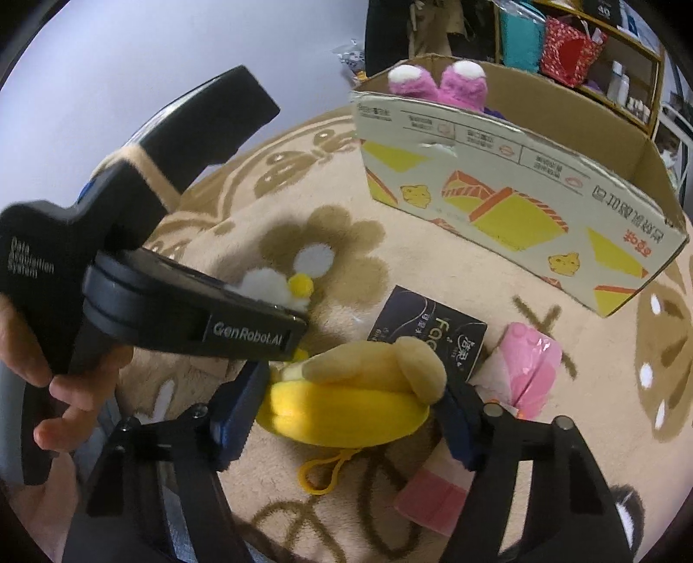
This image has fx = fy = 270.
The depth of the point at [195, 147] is 2.5 in.
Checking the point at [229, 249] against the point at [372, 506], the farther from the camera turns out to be the point at [229, 249].
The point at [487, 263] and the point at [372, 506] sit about 7.4 in from each other.
